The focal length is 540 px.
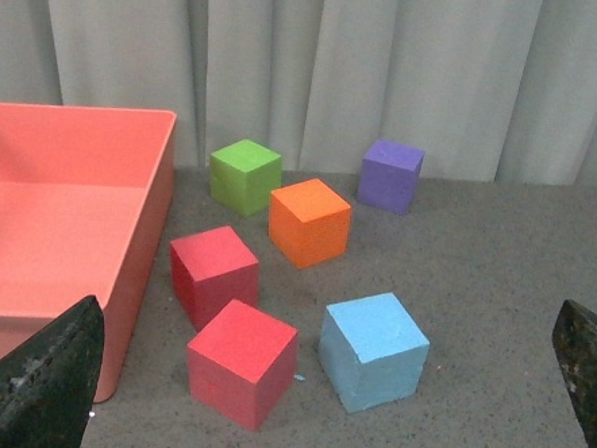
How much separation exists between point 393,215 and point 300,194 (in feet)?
0.49

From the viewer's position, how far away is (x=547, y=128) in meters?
0.72

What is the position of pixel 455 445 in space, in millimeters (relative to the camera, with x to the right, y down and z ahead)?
(116, 164, 404)

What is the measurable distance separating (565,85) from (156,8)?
50.7cm

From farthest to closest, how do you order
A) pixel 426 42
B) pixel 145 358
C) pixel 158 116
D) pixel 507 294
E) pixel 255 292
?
pixel 426 42, pixel 158 116, pixel 507 294, pixel 255 292, pixel 145 358

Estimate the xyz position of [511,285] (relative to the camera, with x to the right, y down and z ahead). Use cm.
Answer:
(21.9, 6.3, 56.5)

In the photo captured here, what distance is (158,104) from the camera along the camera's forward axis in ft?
2.20

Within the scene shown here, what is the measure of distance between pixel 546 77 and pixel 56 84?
62.3cm

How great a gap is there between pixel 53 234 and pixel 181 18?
28.5 cm

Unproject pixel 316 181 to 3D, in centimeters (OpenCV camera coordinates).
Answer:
(1.9, -4.6, 58.7)

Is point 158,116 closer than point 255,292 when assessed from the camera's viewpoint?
No

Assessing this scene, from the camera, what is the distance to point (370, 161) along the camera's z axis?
64.3cm

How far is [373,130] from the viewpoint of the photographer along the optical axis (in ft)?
2.29

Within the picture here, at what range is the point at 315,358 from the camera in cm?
46.3

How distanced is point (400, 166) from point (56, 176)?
41.4cm

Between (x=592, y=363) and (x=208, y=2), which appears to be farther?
(x=208, y=2)

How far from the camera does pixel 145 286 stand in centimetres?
49.8

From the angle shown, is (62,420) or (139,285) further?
(139,285)

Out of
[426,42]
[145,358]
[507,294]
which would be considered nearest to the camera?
[145,358]

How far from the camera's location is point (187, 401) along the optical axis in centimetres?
41.4

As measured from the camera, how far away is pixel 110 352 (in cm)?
38.4

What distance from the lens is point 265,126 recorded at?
69.6 cm

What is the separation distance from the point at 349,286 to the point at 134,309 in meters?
0.21
